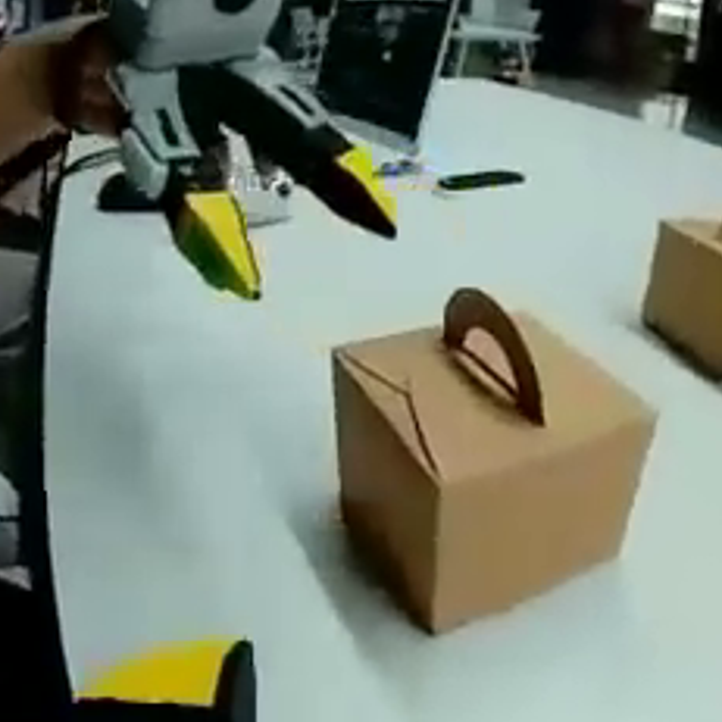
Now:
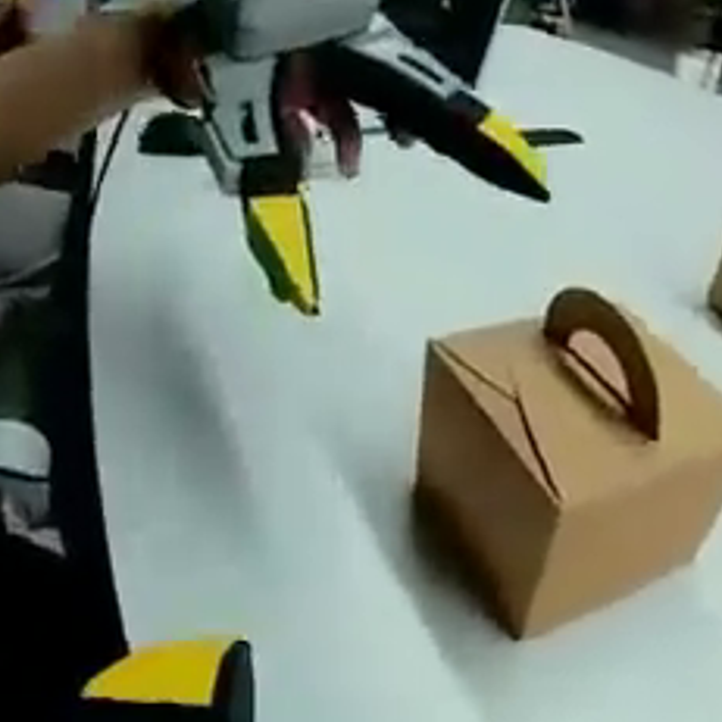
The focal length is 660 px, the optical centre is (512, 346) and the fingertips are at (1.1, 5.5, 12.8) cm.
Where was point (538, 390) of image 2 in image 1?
[430, 384]
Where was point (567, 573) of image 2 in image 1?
[465, 560]
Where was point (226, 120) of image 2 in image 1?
[147, 126]
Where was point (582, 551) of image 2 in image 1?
[477, 537]
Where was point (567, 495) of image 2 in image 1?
[445, 473]
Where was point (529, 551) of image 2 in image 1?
[425, 539]
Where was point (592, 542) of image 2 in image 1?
[485, 527]
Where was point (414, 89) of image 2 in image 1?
[286, 121]
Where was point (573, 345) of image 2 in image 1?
[467, 344]
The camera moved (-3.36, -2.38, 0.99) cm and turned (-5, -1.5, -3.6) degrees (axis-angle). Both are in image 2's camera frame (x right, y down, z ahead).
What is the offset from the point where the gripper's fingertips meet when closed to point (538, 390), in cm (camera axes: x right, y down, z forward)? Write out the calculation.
In image 1: (430, 384)
Lens distortion: small
Corrected for the turn = (430, 384) rotated by (5, 1.5, 3.6) degrees = (447, 322)
Shift in x = 447 - 538 = -91 px
Pixels from centre = 447 - 512 = -65 px
Depth = (focal length · move right - pixels from centre · move ahead) / shift = (660 · (-3.36) - (-65) · 0.99) / (-91) = (-2217.6 - (-64.35)) / (-91) = -2153.25 / (-91) = 23.7 cm
Right of the camera = (x - centre x) · depth / focal length = (538 - 512) · 23.7 / 660 = 0.9 cm
Down from the camera = (y - centre y) · depth / focal length = (390 - 346) · 23.7 / 660 = 1.6 cm
Offset = (right, down, depth) - fingertips = (0.9, 1.6, 23.7) - (1.1, 5.5, 12.8) = (-0.2, -3.9, 10.9) cm
Between the fingers? no
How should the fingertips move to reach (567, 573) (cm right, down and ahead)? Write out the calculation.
In image 1: (465, 560)
Lens distortion: small
Corrected for the turn = (465, 560) rotated by (5, 1.5, 3.6) degrees = (472, 495)
Shift in x = 472 - 567 = -95 px
Pixels from centre = 472 - 512 = -40 px
Depth = (focal length · move right - pixels from centre · move ahead) / shift = (660 · (-3.36) - (-40) · 0.99) / (-95) = (-2217.6 - (-39.6)) / (-95) = -2178 / (-95) = 22.9 cm
Right of the camera ≈ 2.0 cm
Down from the camera ≈ 8.3 cm
Offset = (right, down, depth) - fingertips = (2.0, 8.3, 22.9) - (1.1, 5.5, 12.8) = (0.9, 2.8, 10.1) cm
Between the fingers? no
